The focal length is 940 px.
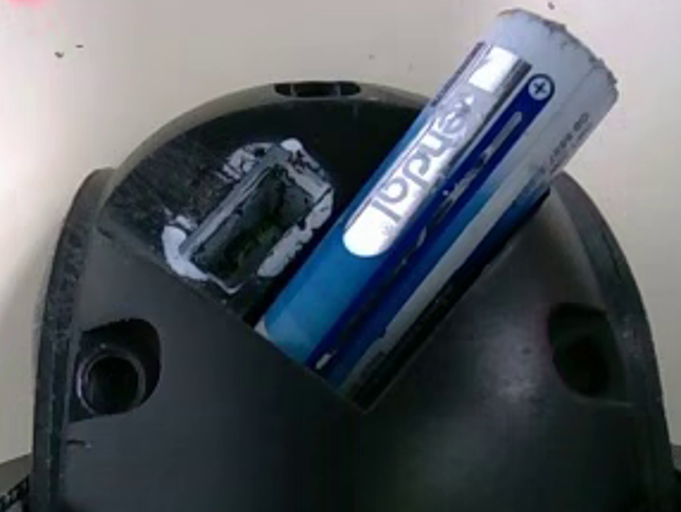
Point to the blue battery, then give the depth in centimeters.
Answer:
[436,201], 8.7 centimeters

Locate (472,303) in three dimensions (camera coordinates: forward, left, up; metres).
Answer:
(0.083, -0.011, -0.004)

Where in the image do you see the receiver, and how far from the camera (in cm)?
(251, 217), 8.5 cm

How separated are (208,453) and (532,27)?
49 mm

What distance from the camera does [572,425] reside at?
3.22 inches

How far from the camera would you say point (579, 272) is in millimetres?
86

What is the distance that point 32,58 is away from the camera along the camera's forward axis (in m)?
0.114

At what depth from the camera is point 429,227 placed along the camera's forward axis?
8.5cm

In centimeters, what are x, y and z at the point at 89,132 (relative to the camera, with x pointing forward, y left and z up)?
(11.2, 3.0, 1.5)

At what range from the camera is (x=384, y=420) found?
7.9 cm

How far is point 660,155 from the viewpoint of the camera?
0.118 metres

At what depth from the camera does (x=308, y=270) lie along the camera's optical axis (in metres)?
0.082

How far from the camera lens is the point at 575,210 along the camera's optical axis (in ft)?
0.291

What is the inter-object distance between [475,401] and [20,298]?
0.053 meters

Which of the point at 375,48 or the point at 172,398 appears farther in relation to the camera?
the point at 375,48

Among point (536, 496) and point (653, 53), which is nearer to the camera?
point (536, 496)
